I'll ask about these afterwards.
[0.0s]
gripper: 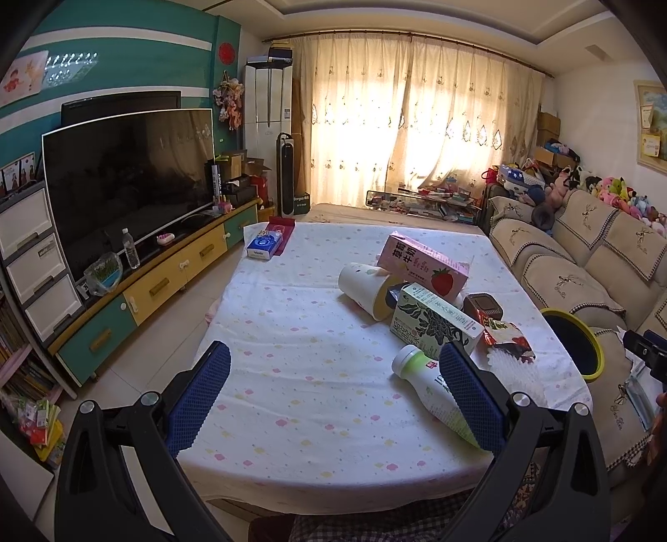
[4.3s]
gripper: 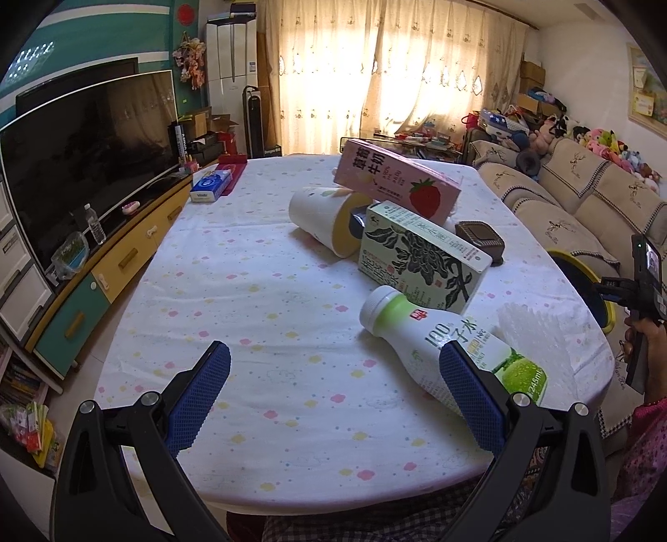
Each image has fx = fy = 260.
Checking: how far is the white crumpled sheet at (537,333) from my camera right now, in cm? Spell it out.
Twenty centimetres.
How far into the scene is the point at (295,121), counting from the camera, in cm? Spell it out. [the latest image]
Two hundred fifty-three centimetres.
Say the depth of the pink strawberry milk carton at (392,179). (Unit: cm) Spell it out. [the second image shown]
Twenty-three centimetres.
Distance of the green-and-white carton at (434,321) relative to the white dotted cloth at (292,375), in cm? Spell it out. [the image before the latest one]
Eighteen centimetres.
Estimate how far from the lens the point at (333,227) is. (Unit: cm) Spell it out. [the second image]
Twenty-five centimetres.
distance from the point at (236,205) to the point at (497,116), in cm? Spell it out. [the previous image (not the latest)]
Two hundred ninety-seven centimetres.
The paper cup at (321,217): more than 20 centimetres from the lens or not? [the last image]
Yes.
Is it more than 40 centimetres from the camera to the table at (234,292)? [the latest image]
No.
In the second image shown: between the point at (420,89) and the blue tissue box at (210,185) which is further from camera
The point at (420,89).
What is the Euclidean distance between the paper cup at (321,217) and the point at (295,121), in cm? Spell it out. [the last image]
Two hundred eighty-five centimetres.
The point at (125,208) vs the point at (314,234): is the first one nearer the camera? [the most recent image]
No.
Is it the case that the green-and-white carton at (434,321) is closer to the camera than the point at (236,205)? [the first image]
Yes.
